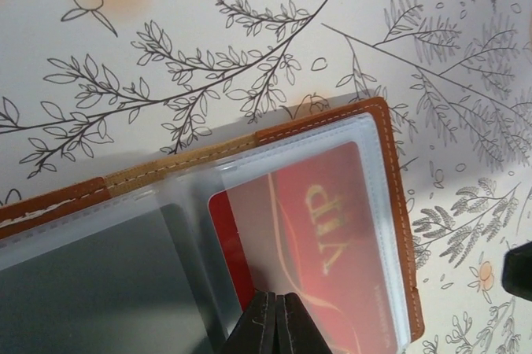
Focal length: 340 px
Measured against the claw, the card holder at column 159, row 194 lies left.
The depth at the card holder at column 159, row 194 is 85 mm.
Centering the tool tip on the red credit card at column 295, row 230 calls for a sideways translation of 5 mm right.
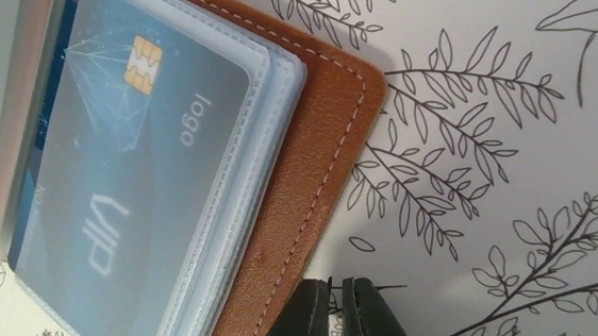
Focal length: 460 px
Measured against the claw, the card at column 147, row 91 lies left.
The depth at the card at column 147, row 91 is 99 mm.
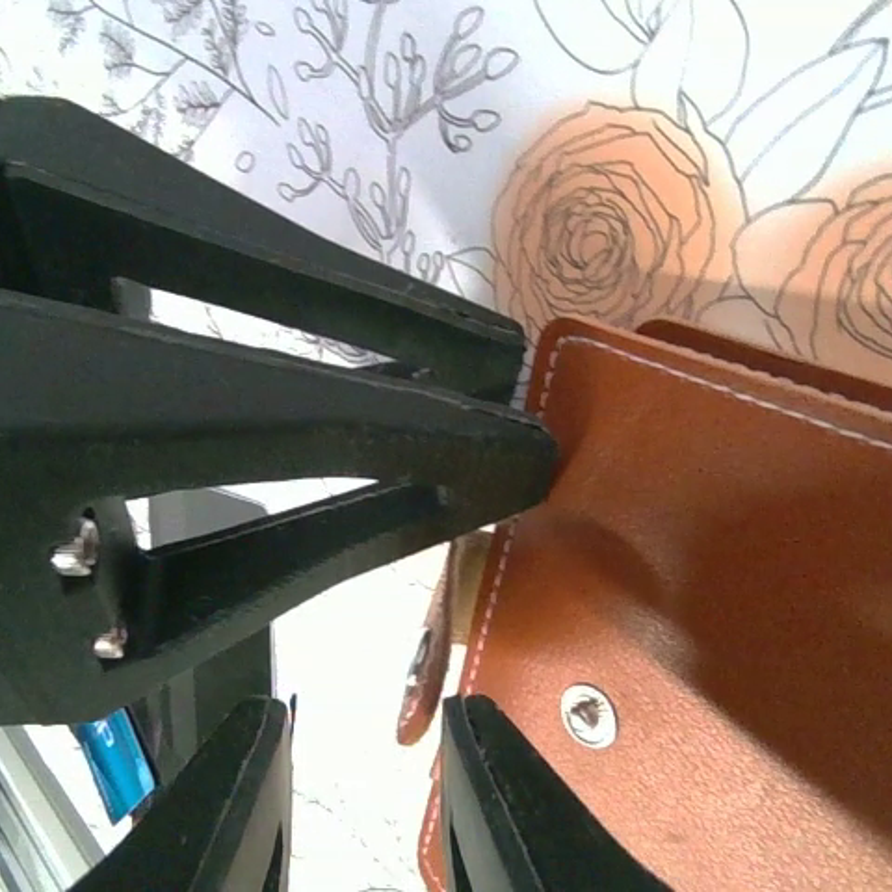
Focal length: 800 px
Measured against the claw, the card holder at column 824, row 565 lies right.
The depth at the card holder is 88 mm.
